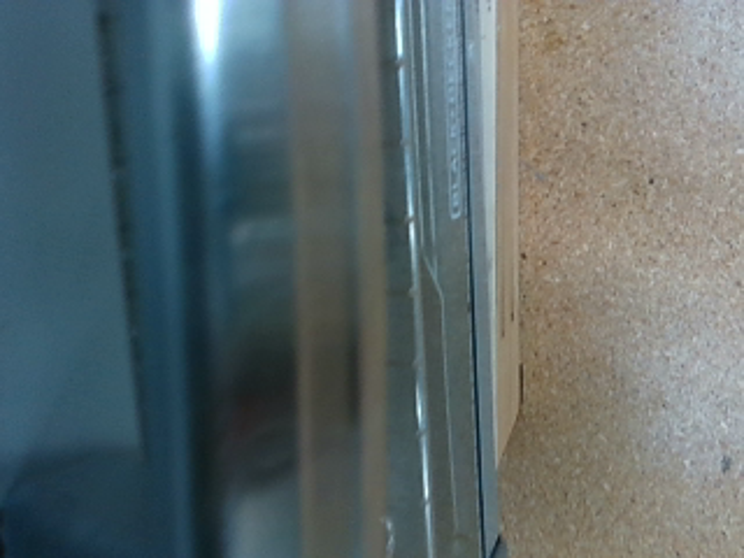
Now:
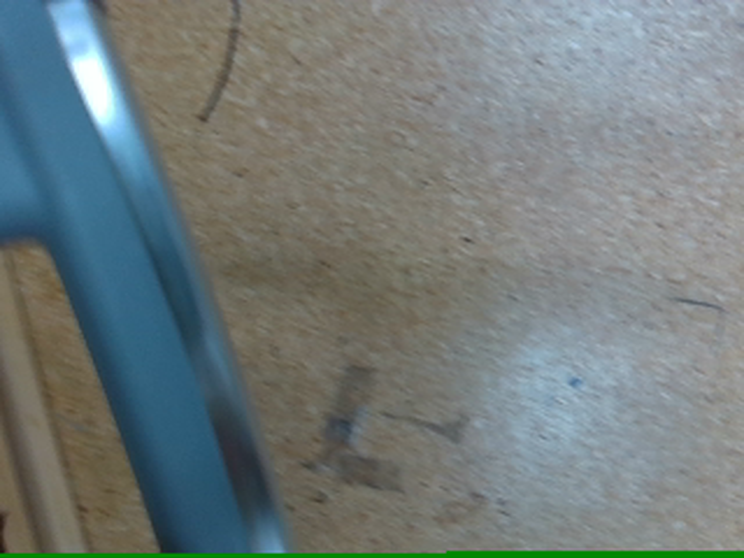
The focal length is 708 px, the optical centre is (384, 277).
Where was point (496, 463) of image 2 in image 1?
out of view
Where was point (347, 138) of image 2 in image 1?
out of view
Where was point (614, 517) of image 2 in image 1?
out of view
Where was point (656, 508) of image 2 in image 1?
out of view
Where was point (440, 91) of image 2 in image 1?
out of view
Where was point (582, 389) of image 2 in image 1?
out of view
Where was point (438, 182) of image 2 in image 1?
out of view
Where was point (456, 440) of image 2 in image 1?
out of view
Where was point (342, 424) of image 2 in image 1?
out of view
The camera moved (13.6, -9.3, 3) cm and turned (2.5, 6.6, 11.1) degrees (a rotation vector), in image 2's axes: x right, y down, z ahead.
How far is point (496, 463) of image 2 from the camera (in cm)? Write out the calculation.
Match in image 1: out of view, so can't triangulate
Depth ≈ 24.5 cm
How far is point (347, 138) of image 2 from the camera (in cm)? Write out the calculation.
Match in image 1: out of view, so can't triangulate
Depth ≈ 23.4 cm
